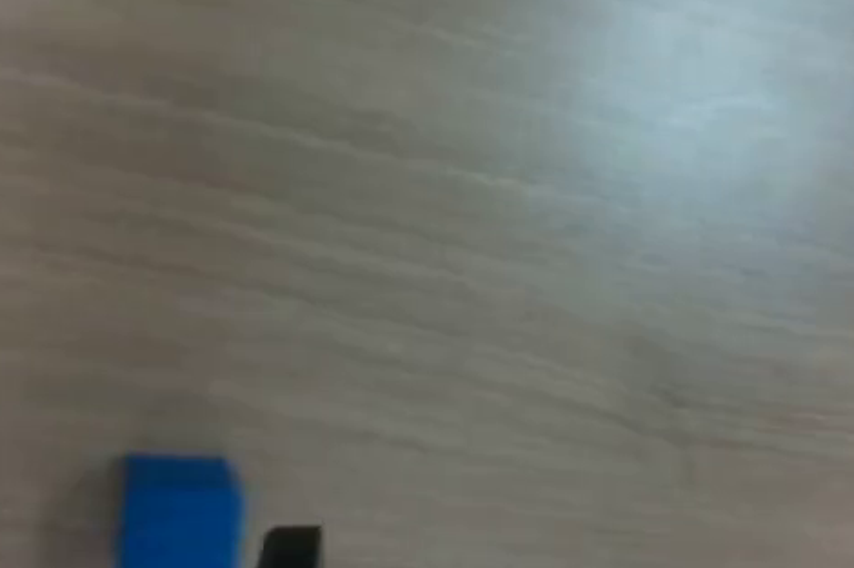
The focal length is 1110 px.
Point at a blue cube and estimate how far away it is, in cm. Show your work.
Position in the image: (180, 536)
Edge pixels: (121, 526), (239, 532)
Apparent size = √((239 - 121)² + (532 - 526)²) = 118 px
Actual size ≈ 2.6 cm
Depth = focal length × actual size / apparent size = 1110 × 2.6 / 118 = 24.5 cm
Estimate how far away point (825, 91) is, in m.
0.320
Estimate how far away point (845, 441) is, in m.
0.327
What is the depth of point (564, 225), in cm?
29.9
